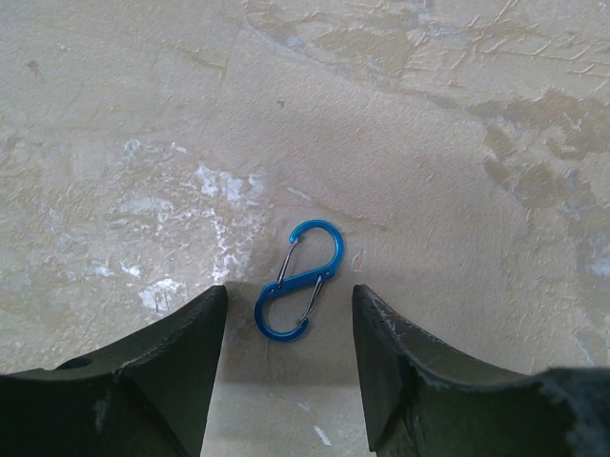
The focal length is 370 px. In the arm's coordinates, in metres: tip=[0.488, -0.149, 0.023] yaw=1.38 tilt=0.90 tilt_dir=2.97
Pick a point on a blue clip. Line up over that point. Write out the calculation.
Blue clip: pixel (276, 289)
Going straight down, the gripper lands at: (289, 293)
Gap right in the image ≈ -0.005 m
Gap up in the image ≈ 0.001 m
Image right, in the arm's axes = (cos(yaw), sin(yaw)) = (cos(1.38), sin(1.38)) = (0.190, 0.982)
Image up, in the arm's axes = (-sin(yaw), cos(yaw)) = (-0.982, 0.190)
Move = gap right × image right + gap up × image up = -0.005 × (0.190, 0.982) + 0.001 × (-0.982, 0.190) = (-0.002, -0.005) m
Target = tip + move = (0.488, -0.149) + (-0.002, -0.005) = (0.486, -0.154) m
Length of the move = √((-0.002)² + (-0.005)²) = 0.005 m
Lined up before the move (within 0.02 m)? 0.005 < 0.02, so yes
